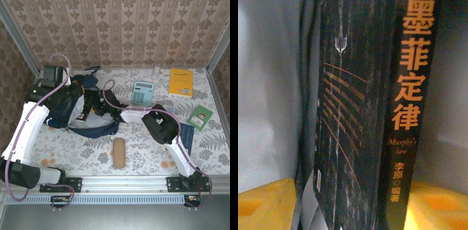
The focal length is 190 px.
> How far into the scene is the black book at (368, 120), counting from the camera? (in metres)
Roughly 0.068 meters
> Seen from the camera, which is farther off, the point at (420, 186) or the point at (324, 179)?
The point at (324, 179)
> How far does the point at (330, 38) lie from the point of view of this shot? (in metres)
Roughly 0.104 meters
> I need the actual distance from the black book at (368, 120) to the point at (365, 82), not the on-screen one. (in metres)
Roughly 0.014 meters
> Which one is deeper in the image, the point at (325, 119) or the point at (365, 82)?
The point at (325, 119)
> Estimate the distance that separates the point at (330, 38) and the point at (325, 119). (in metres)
Roughly 0.047 meters
